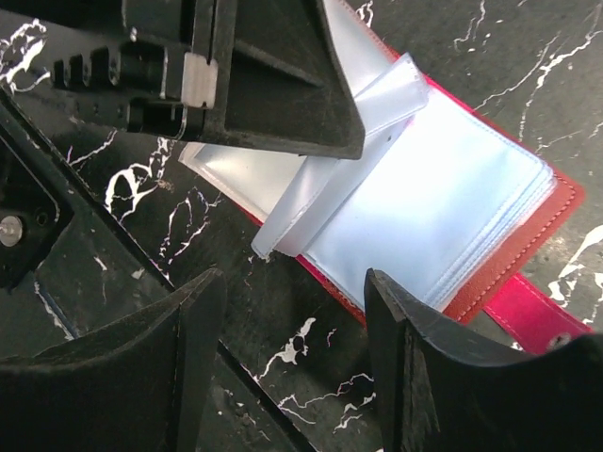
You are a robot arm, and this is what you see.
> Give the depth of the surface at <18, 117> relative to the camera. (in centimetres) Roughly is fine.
28
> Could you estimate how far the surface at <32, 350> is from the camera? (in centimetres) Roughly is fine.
25
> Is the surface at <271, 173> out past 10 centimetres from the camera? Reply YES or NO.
YES.
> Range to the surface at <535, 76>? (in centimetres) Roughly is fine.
17
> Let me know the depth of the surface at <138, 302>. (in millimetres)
234
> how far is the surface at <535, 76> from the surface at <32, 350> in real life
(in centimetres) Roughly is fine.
31
